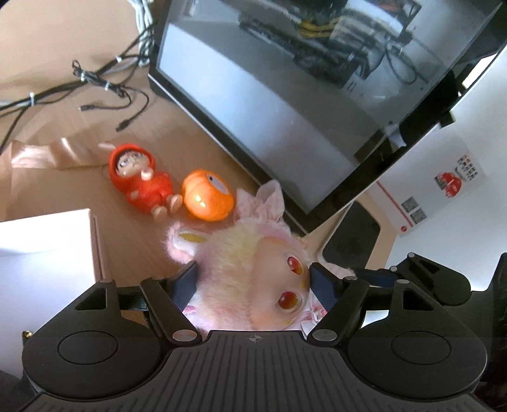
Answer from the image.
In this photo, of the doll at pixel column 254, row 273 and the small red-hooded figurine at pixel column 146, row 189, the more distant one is the small red-hooded figurine.
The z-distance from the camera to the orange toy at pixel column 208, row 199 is 220 mm.
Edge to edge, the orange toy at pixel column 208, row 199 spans 56 mm.
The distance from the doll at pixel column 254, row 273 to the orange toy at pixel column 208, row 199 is 114 mm.
